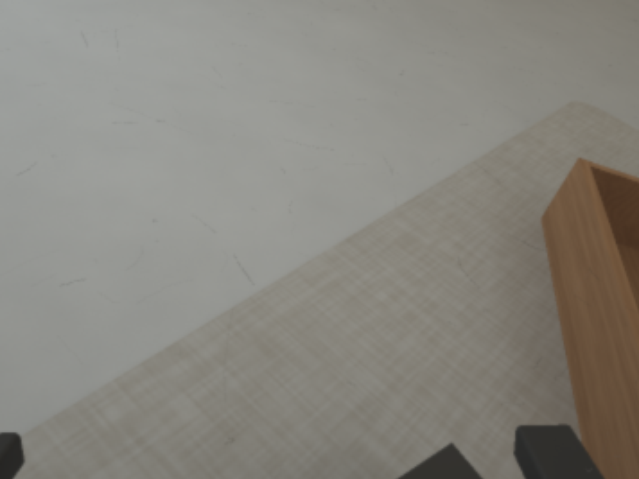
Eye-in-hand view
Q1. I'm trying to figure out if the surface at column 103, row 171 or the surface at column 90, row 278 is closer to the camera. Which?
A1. surface at column 90, row 278

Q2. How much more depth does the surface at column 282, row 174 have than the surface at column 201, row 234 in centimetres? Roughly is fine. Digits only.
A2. 4

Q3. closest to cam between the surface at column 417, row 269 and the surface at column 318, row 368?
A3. surface at column 318, row 368

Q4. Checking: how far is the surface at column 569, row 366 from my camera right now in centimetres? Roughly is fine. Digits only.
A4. 23

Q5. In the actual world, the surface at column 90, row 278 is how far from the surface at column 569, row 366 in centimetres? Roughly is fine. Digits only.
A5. 17

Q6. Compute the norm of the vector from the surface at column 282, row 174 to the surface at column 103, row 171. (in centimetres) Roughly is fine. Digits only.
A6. 8

